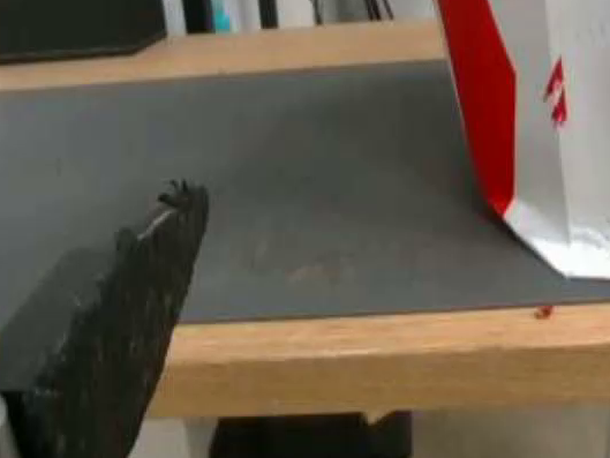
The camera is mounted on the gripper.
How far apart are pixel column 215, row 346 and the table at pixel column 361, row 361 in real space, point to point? Close to 2.7 inches.
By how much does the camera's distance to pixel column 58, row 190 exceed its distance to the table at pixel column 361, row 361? Estimated 7.2 inches.
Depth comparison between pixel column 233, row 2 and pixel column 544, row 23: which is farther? Probably pixel column 233, row 2.
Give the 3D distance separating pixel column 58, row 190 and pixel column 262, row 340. roughly 9.2 inches
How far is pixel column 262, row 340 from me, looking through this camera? Approximately 10.5 inches.
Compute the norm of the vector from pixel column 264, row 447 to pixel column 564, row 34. Around 46.3 inches, point to point.
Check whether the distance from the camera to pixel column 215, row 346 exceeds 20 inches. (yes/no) No
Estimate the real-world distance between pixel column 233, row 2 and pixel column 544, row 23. Best guess: 53.0 inches.
